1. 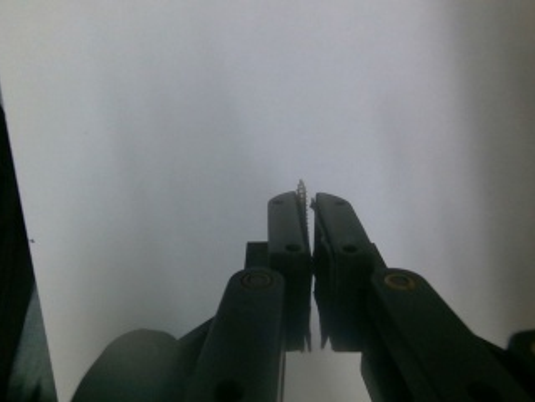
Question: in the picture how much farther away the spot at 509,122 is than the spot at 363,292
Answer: 101 mm

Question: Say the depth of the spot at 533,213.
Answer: 179 mm

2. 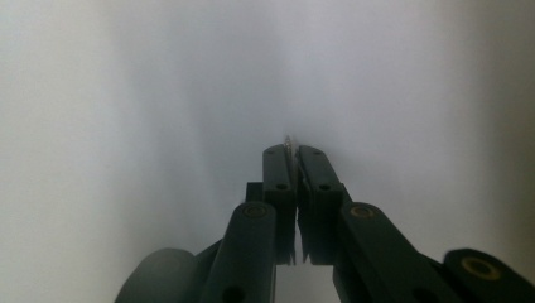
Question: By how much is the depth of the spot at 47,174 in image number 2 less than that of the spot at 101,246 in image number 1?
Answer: 79 mm

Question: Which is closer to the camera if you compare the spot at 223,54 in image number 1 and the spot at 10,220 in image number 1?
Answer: the spot at 223,54 in image number 1

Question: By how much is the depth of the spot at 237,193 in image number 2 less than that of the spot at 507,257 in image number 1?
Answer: 68 mm

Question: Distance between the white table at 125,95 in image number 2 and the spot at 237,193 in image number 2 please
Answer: 61 mm

